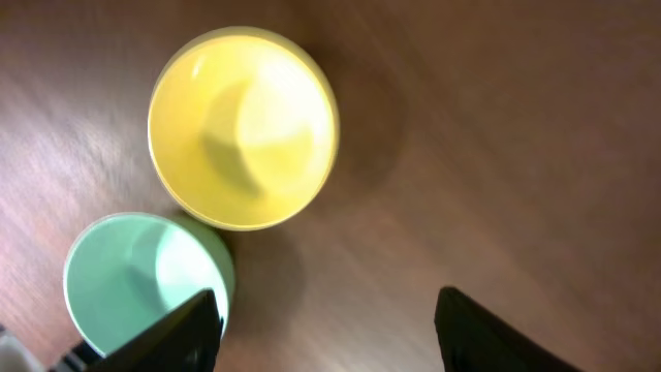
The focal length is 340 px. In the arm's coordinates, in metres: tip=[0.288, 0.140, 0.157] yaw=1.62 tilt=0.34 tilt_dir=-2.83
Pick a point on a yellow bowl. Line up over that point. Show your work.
Yellow bowl: at (244, 125)
Spot straight below the gripper: (349, 203)
Gap right in the picture ≈ -0.081 m
Gap up in the picture ≈ 0.059 m
Picture right, in the arm's axes = (cos(yaw), sin(yaw)) = (cos(1.62), sin(1.62)) = (-0.049, 0.999)
Picture up, in the arm's axes = (-sin(yaw), cos(yaw)) = (-0.999, -0.049)
Move = gap right · picture right + gap up · picture up = -0.081 · (-0.049, 0.999) + 0.059 · (-0.999, -0.049) = (-0.055, -0.084) m
Goal = tip + move = (0.288, 0.140) + (-0.055, -0.084) = (0.233, 0.056) m
Distance to move = √((-0.055)² + (-0.084)²) = 0.100 m
Lined up before the move (within 0.02 m)? 0.100 ≥ 0.02, so no
